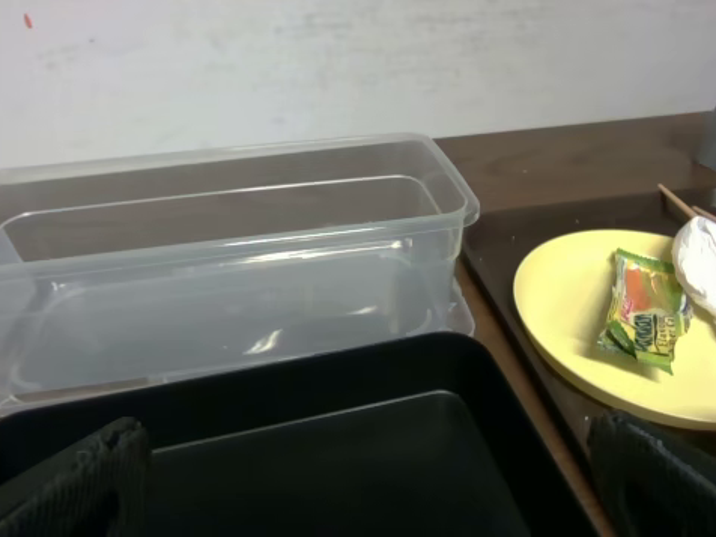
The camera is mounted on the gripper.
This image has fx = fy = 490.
How far in front of the end effector tip, along its axis, is the pale-yellow plate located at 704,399 (centimetres)? Digits only. -> 14.9
Please estimate how far the packet located at 649,316 lies ahead of the gripper tips along its pointing axis. Report lengths in centimetres. Digits only. -> 20.2
For alignment with the packet located at 649,316, would you move the gripper left or right? -> right
Determine the left-right offset of the pale-yellow plate from the fingertips. Report lengths in centimetres. Digits only. Positive means right. -> +19.8
